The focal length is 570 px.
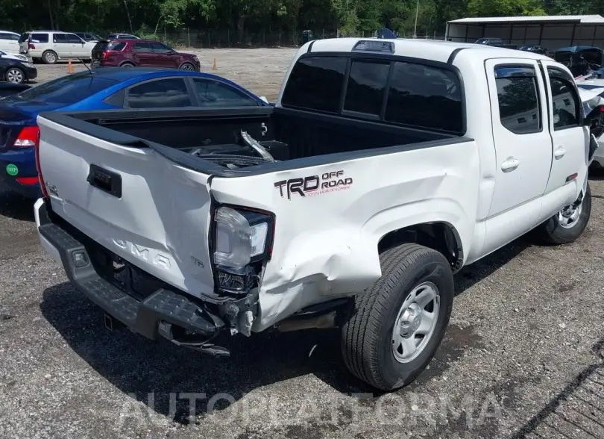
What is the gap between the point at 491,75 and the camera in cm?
381

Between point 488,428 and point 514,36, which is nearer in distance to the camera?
point 488,428

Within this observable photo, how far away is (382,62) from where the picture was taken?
165 inches

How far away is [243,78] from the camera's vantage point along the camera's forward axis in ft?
83.5

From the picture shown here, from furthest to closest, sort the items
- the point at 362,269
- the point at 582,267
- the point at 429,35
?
the point at 429,35
the point at 582,267
the point at 362,269

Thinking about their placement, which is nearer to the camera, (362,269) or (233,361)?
(362,269)

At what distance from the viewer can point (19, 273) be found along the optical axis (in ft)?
16.2

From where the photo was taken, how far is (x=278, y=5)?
51382 mm

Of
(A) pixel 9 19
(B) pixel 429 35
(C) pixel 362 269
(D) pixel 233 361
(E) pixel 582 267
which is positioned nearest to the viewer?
(C) pixel 362 269

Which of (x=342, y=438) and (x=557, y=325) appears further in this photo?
(x=557, y=325)

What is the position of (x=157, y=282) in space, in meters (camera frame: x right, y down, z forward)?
(-0.75, 0.33, 2.97)

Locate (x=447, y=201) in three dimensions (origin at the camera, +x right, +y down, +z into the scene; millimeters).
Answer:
(894, -112, 3454)

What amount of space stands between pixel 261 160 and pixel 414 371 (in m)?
1.90

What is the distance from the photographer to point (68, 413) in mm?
3199

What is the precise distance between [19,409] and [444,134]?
10.2 feet

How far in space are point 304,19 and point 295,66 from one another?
187 ft

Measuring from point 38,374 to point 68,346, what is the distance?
0.34 metres

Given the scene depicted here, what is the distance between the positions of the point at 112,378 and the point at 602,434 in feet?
9.50

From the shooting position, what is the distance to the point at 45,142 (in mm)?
3550

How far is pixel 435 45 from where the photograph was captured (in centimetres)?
394

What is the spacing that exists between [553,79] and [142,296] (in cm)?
374

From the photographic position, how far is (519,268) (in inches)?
214

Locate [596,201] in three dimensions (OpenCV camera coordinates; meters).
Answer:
(4.14, -0.26, 7.87)
